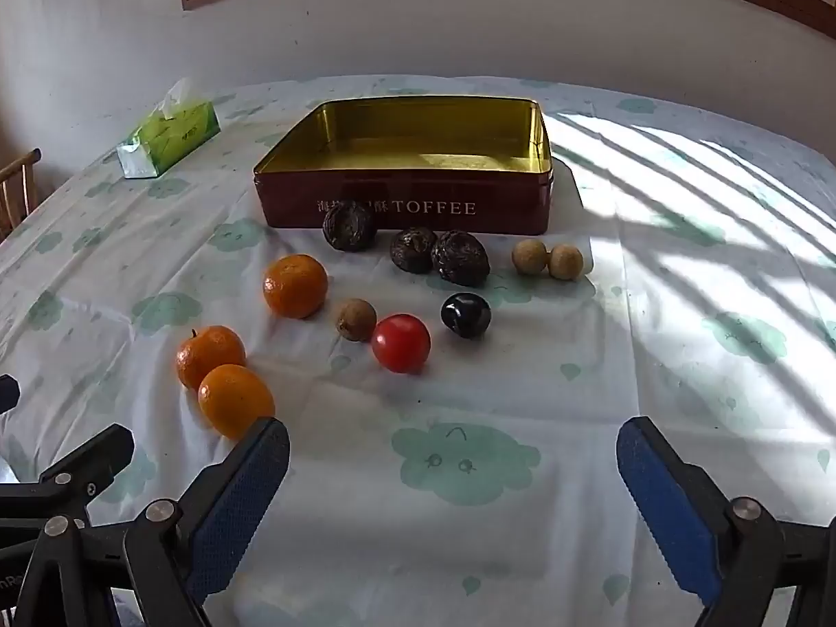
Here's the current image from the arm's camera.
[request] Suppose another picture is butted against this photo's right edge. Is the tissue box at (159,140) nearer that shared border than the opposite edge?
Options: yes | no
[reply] no
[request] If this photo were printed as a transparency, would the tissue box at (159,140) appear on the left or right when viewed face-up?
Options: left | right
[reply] left
